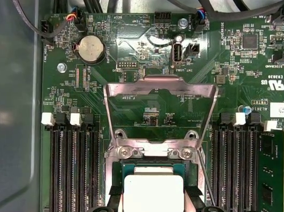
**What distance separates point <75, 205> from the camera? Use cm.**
16.0 cm

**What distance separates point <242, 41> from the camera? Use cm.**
16.4 cm

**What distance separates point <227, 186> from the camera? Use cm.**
15.7 cm

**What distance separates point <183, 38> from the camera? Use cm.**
16.5 cm

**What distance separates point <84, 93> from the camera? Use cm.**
16.6 cm

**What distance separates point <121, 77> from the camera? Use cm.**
16.6 cm

